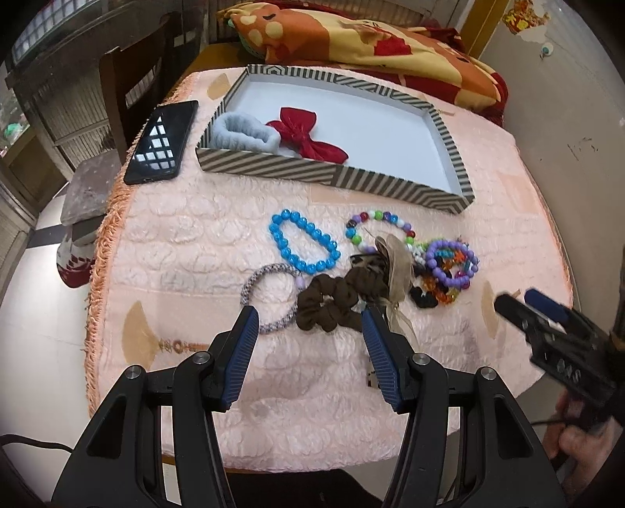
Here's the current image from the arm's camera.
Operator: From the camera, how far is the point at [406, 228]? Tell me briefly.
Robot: 24.5 cm, roughly.
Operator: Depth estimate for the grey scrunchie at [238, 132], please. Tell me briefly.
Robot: Roughly 20.7 cm from the viewpoint.
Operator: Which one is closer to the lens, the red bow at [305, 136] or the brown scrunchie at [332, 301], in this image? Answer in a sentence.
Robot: It looks like the brown scrunchie is nearer.
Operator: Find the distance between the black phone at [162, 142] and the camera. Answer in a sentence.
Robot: It's about 24.1 cm away.
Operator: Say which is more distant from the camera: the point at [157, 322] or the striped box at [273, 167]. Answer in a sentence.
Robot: The striped box at [273, 167] is the more distant one.
